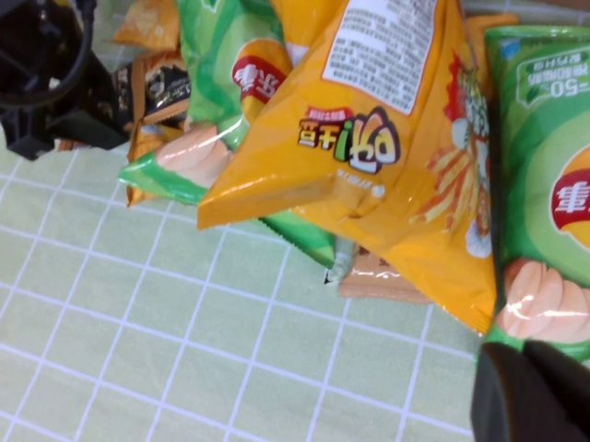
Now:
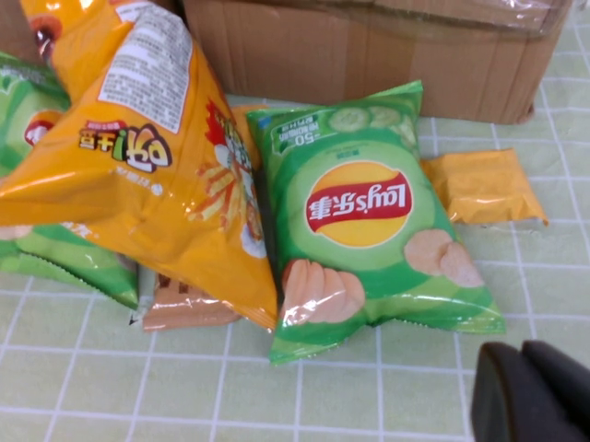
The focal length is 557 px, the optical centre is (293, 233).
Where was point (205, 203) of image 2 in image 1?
[431, 203]
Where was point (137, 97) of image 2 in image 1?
[369, 71]
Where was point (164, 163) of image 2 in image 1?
[391, 159]
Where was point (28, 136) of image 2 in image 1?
[236, 76]
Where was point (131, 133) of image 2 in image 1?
[357, 123]
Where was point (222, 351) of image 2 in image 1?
[419, 334]
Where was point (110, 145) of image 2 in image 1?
[332, 141]
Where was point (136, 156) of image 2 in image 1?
[361, 153]
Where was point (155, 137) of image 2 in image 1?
[383, 124]
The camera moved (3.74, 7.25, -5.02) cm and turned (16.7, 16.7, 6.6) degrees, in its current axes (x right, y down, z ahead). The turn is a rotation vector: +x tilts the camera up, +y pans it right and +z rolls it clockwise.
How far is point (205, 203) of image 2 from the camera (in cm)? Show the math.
Same point in image 1: (431, 203)
Lens distortion: small
With the camera's turn undone = (431, 203) rotated by (-16.7, -16.7, -6.6) degrees = (272, 361)
Disparity in y = 361 - 203 = 158 px
Pixels from centre = 361 - 233 = 128 px
Depth = (focal length × move down - pixels from centre × move ahead) / disparity = (557 × 7.25 - 128 × (-5.02)) / 158 = (4038.25 - (-642.56)) / 158 = 4680.81 / 158 = 29.6 cm
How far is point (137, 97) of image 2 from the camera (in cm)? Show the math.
Same point in image 1: (369, 71)
Lens distortion: small
With the camera's turn undone = (369, 71) rotated by (-16.7, -16.7, -6.6) degrees = (196, 240)
Disparity in y = 240 - 97 = 143 px
Pixels from centre = 240 - 233 = 7 px
Depth = (focal length × move down - pixels from centre × move ahead) / disparity = (557 × 7.25 - 7 × (-5.02)) / 143 = (4038.25 - (-35.14)) / 143 = 4073.39 / 143 = 28.5 cm
